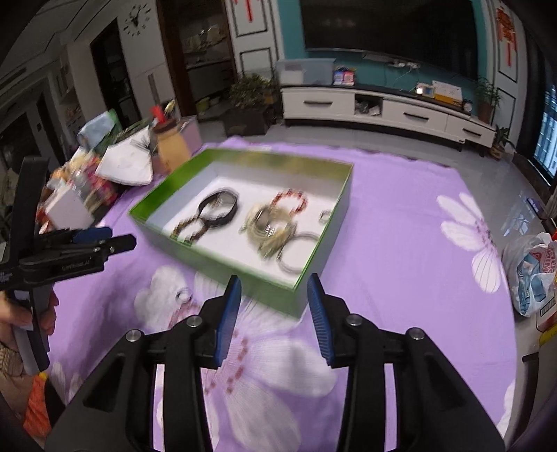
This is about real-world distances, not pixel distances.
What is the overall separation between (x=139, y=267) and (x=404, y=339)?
0.345 meters

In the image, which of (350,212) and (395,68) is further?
(395,68)

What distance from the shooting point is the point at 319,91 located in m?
1.449

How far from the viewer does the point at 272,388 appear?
6.33 inches

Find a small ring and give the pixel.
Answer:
[183, 296]

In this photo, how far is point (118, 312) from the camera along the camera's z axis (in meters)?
0.228

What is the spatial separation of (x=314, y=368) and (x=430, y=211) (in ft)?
1.000

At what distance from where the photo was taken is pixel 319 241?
0.188 m

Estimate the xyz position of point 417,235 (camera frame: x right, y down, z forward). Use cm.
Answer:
(20.9, 1.4, 26.5)

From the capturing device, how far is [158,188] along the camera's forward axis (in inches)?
12.28

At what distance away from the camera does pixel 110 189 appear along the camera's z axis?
44.0cm

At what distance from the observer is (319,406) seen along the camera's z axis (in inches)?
5.60

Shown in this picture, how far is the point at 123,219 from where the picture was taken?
38.3cm

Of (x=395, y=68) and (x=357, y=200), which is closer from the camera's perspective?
(x=357, y=200)

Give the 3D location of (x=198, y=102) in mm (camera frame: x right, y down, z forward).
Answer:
(-1150, -1853, 2677)

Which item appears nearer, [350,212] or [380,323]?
[380,323]

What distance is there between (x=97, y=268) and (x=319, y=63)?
1.811m

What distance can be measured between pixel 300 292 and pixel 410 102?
71.65 inches

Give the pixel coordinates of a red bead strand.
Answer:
[299, 196]

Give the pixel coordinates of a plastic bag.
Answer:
(532, 274)
